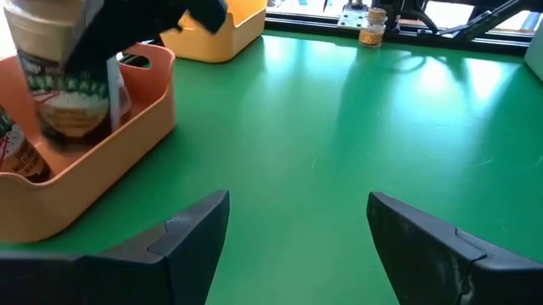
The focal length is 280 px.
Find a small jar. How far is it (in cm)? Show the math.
Location: (370, 38)
Edge pixels: (362, 24), (385, 30)
Size in the image = sqrt((385 - 362)**2 + (30 - 24)**2) = 24 px
Physical size ~ 4.0 cm
Distance from the camera = focal length * physical size / size in the image = 280 * 4.0 / 24 = 46.7 cm
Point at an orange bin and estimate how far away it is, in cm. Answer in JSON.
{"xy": [195, 45], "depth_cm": 41.7}
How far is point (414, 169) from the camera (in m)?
0.260
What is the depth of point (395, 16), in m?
0.496
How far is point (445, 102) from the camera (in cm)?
35.2
